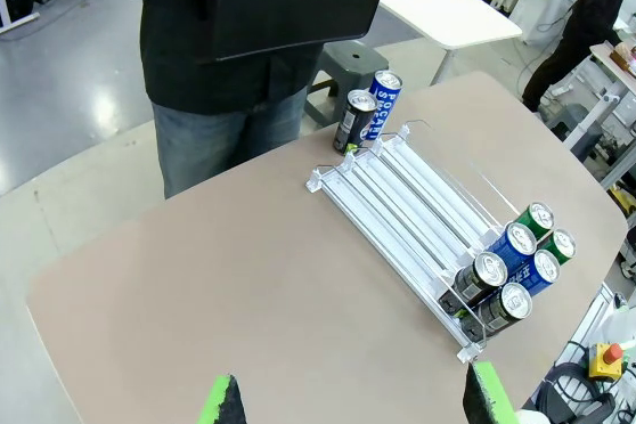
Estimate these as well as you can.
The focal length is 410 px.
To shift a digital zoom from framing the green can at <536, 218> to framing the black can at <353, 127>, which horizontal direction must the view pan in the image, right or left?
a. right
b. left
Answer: b
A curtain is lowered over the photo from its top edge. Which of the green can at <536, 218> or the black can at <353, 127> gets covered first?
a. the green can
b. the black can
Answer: b
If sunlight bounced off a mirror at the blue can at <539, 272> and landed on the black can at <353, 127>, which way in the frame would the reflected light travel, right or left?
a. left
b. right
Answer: a
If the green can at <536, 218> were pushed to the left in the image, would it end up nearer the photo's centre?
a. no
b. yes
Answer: b
